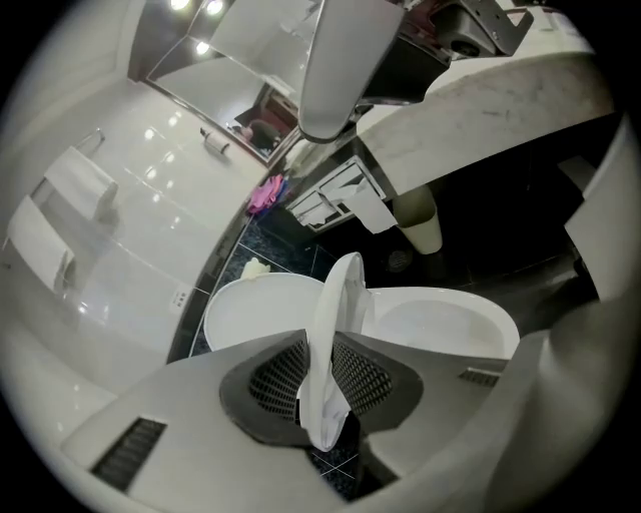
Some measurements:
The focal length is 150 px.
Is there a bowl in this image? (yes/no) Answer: Yes
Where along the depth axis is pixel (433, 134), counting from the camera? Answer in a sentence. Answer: Its depth is about 24.3 cm.
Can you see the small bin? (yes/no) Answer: Yes
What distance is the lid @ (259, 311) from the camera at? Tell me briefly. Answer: Approximately 37.1 cm.
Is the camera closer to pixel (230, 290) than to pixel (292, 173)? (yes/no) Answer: Yes
